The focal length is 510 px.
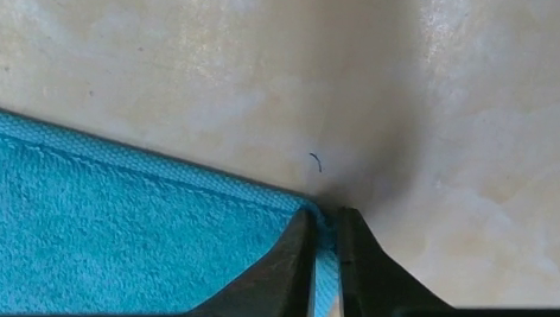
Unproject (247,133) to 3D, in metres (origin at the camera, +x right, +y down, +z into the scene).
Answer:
(-0.008, -0.007, 0.139)

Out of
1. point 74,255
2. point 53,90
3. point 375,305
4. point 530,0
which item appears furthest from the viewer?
point 74,255

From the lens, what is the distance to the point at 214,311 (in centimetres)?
7.9

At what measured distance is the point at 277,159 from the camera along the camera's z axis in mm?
142

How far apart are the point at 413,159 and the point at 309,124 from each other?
30mm

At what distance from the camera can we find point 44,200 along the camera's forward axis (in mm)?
154

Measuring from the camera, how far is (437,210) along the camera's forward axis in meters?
0.145

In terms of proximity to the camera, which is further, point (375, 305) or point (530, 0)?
point (530, 0)

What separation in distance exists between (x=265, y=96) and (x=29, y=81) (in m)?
0.060

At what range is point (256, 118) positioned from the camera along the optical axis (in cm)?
13.6

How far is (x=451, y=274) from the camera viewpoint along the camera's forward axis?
0.157 meters

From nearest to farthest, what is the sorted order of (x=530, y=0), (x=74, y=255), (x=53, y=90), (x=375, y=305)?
(x=375, y=305), (x=530, y=0), (x=53, y=90), (x=74, y=255)

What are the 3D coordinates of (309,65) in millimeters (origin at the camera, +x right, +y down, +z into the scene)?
(8, -23, 128)

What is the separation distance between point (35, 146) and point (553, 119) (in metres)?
0.139

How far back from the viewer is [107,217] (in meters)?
0.155

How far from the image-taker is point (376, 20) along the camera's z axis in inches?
4.72

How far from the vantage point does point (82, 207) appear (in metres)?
0.154

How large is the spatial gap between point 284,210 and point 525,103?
72 millimetres

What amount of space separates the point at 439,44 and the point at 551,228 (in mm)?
68

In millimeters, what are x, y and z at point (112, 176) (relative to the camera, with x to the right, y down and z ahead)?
(-46, 5, 149)

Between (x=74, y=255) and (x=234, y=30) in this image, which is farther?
(x=74, y=255)

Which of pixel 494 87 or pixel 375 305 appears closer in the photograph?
pixel 375 305

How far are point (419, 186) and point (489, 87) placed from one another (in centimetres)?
3.4
